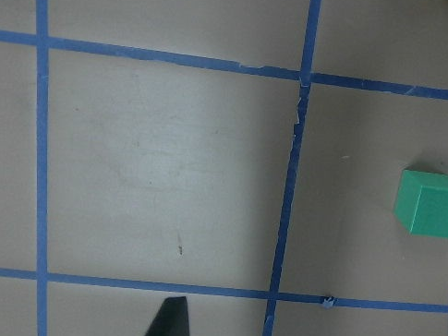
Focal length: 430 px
1. Test item: indicate whether the green cube at (430, 206) is located left or right of the gripper.
Right
2. How far in the gripper's pointing direction does the green cube at (430, 206) lie beyond the fingertips? Answer in mm. No need to be exact.
236 millimetres
